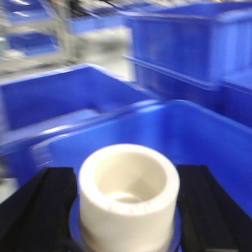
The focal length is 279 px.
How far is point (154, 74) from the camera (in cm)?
90.4
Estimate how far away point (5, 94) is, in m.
0.92
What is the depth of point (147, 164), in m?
0.11
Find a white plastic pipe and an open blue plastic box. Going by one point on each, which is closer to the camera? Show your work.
White plastic pipe: pixel (129, 190), depth ~ 11.4 cm
Open blue plastic box: pixel (239, 151), depth ~ 49.3 cm
Comparison: 11.4 < 49.3
Closer to the camera: white plastic pipe
